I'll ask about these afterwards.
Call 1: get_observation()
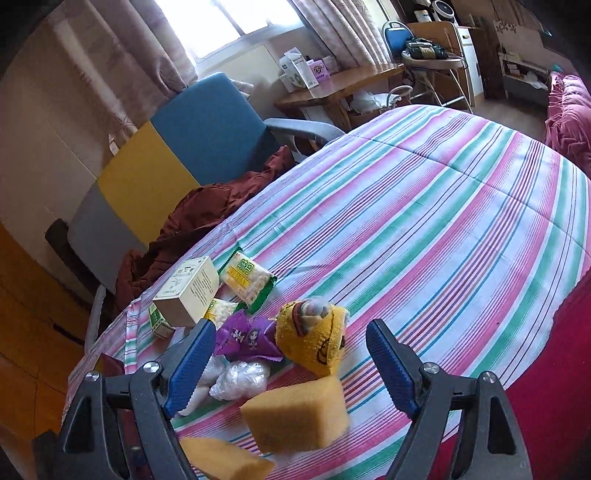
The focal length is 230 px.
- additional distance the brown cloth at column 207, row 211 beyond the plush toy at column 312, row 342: 0.365 m
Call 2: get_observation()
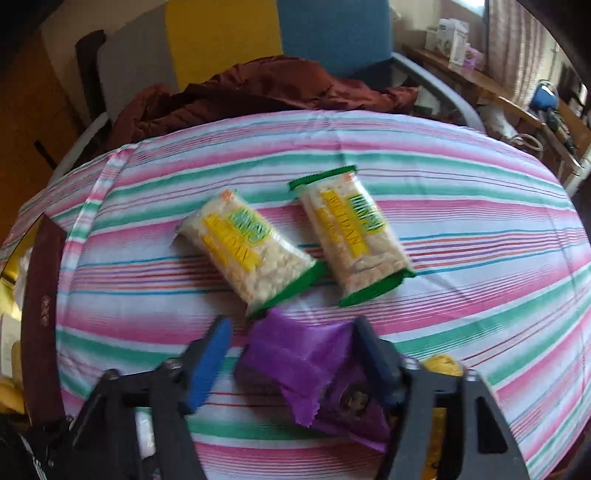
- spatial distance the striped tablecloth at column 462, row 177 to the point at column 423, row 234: 0.114 m
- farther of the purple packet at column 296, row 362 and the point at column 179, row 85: the point at column 179, row 85
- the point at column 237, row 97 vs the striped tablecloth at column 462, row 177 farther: the point at column 237, row 97
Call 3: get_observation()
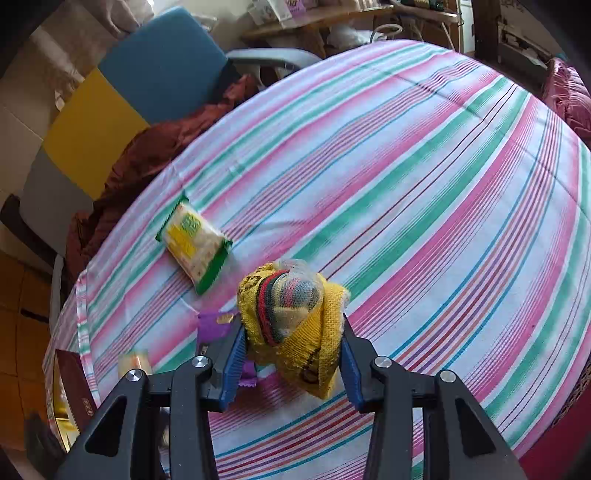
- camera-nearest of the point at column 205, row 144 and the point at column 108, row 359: the point at column 108, row 359
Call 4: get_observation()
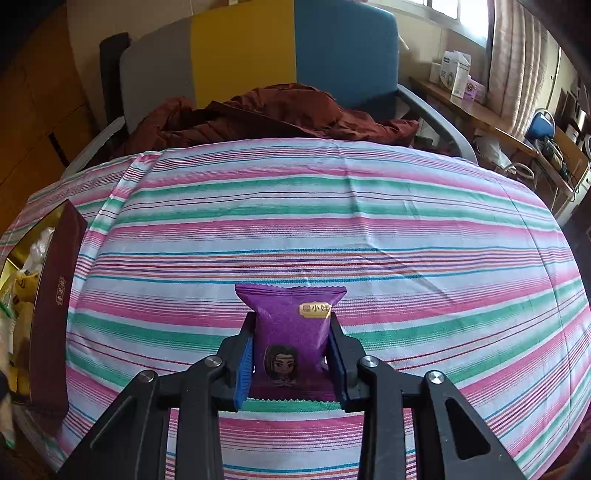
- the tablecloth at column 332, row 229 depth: 0.217 m
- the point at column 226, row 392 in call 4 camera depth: 0.066 m
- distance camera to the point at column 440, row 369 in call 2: 0.091 m
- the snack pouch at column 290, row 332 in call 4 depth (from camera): 0.096 m
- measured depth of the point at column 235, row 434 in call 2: 0.109 m
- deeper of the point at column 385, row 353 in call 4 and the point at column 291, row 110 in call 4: the point at column 291, row 110 in call 4
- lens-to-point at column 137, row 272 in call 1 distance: 0.594 m
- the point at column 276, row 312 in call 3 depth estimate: 0.101 m
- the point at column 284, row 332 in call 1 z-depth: 0.193 m
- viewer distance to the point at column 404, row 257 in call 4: 0.198 m
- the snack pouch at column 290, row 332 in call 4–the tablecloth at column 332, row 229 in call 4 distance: 0.142 m
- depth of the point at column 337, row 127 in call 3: 0.212 m
